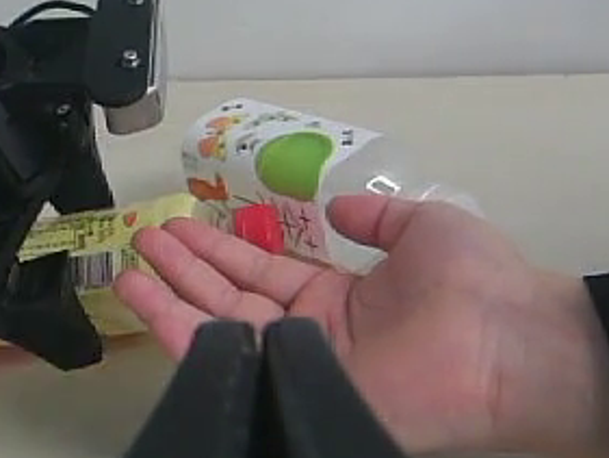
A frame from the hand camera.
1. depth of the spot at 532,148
24.1 inches.
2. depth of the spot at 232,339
4.4 inches.
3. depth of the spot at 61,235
20.2 inches.
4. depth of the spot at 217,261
16.2 inches.
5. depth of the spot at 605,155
23.2 inches.
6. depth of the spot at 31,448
19.1 inches.
